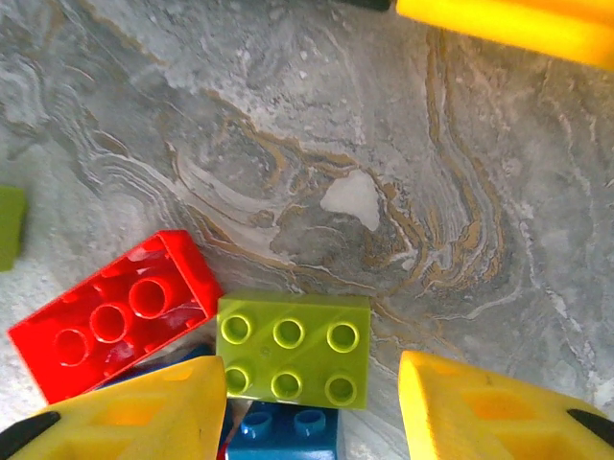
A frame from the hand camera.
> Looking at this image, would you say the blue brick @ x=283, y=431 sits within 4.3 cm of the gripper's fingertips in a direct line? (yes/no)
yes
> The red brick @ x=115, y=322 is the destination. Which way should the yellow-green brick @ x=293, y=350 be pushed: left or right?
left
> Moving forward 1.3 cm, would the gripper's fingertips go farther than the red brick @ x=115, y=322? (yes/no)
no
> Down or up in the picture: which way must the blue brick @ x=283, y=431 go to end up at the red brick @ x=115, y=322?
up
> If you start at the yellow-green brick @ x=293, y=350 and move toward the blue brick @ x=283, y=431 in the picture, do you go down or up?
down
